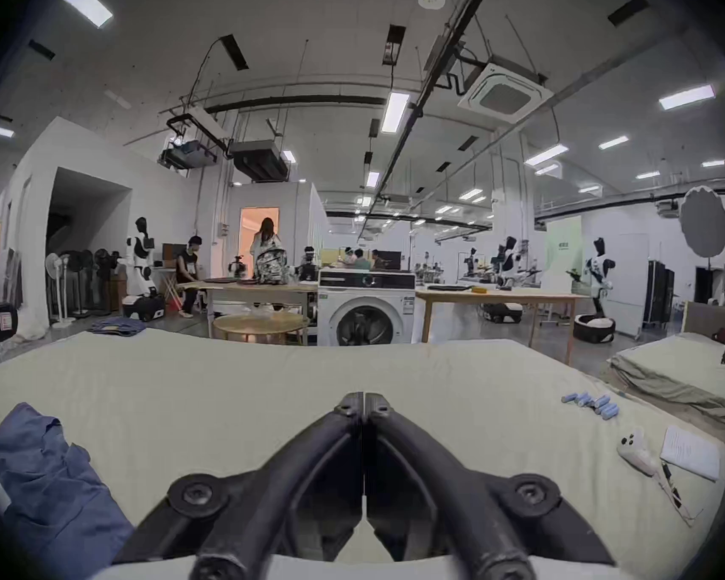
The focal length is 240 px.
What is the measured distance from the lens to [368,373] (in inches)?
27.37

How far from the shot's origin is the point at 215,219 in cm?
522.2

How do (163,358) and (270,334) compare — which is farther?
(270,334)

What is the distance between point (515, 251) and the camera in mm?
3740

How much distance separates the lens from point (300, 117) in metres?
5.66

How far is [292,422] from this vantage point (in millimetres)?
429

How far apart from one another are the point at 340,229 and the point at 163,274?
5.88 metres

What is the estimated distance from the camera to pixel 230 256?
19.414 feet

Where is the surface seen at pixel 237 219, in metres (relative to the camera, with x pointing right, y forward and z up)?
(-3.418, 5.877, 1.915)

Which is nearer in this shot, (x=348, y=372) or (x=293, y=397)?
(x=293, y=397)

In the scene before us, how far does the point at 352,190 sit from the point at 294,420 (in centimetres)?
892.3

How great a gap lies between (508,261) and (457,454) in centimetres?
422.2

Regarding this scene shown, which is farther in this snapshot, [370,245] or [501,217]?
[370,245]

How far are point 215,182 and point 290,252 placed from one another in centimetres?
277.4

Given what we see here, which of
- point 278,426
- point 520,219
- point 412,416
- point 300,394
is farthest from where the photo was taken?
point 520,219

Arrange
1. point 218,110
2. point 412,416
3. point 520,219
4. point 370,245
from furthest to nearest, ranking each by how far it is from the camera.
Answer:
point 370,245 > point 520,219 > point 218,110 > point 412,416

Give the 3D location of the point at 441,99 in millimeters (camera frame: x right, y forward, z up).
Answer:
(1919, 4443, 4624)

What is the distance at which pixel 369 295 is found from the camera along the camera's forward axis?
1401 millimetres

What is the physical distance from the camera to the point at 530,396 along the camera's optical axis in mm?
497

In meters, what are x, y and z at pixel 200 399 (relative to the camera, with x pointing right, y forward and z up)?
(-0.382, 0.448, -0.257)

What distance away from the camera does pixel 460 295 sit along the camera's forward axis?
1.47m

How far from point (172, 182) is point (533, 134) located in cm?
961.9

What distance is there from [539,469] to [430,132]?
8.05m
